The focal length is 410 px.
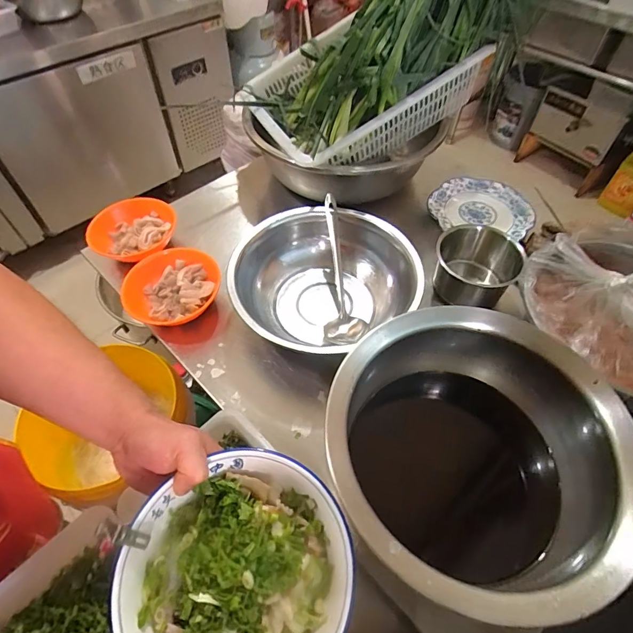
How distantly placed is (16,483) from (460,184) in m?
0.90

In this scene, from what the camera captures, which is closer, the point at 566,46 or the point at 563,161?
the point at 566,46

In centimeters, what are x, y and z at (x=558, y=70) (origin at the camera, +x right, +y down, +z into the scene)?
(97.5, -99.0, 163.3)

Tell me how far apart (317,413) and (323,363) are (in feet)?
0.25

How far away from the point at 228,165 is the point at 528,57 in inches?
51.08

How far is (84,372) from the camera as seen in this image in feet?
1.27

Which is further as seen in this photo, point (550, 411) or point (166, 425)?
point (550, 411)

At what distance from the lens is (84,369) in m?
0.39

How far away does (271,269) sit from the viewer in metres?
0.62

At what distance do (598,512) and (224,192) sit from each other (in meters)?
0.82

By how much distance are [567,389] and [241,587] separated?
368 mm

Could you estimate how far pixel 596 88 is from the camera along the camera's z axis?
163.9 cm

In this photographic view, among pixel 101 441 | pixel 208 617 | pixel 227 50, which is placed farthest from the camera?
pixel 227 50

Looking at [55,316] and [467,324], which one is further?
[467,324]

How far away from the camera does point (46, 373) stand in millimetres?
383

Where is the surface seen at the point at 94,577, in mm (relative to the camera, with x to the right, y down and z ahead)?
(-251, 296, 459)

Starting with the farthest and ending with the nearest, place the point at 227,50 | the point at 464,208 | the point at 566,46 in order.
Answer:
1. the point at 227,50
2. the point at 566,46
3. the point at 464,208

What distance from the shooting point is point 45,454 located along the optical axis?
2.365ft

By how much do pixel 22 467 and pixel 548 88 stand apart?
87.40 inches

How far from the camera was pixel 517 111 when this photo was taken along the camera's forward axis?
199.1 centimetres

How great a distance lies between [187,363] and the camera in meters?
0.61

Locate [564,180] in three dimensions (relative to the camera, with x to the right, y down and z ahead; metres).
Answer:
(1.293, -0.709, 2.114)

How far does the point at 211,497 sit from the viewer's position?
1.309 feet
